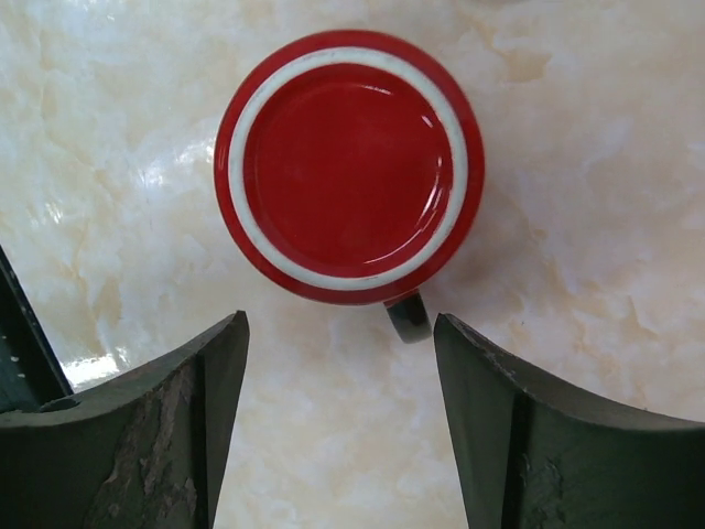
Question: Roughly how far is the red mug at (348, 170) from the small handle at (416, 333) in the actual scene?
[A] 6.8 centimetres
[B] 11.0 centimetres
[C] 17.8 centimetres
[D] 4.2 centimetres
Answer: [B] 11.0 centimetres

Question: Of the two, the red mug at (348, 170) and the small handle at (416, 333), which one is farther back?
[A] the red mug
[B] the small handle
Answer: [B] the small handle

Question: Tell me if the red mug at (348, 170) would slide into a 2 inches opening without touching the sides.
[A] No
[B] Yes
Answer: [A] No

